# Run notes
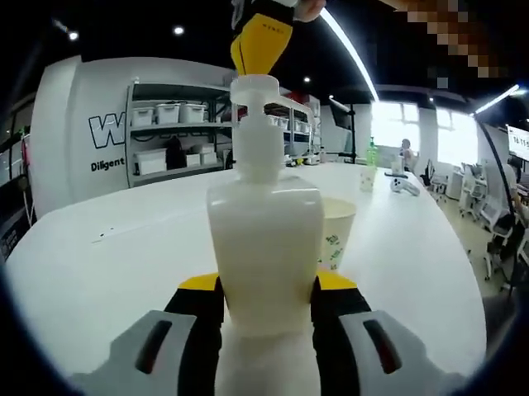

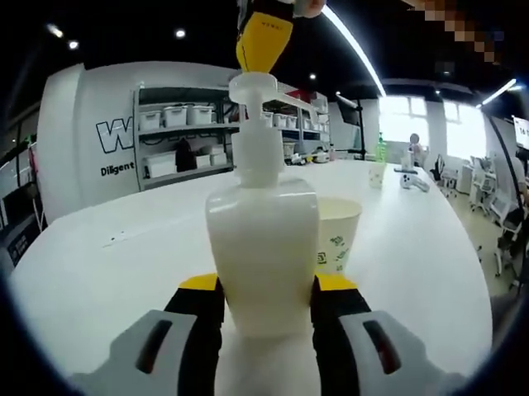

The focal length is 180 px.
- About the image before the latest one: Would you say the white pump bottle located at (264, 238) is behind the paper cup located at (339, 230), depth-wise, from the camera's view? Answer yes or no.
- no
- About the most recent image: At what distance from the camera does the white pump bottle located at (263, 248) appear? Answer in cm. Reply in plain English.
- Maybe 9 centimeters.
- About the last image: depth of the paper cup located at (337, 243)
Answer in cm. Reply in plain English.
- The camera is 15 centimeters from the paper cup located at (337, 243).
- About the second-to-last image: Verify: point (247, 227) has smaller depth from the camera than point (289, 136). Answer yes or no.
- yes
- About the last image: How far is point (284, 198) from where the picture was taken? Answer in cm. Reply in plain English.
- I'd say 9 centimeters.
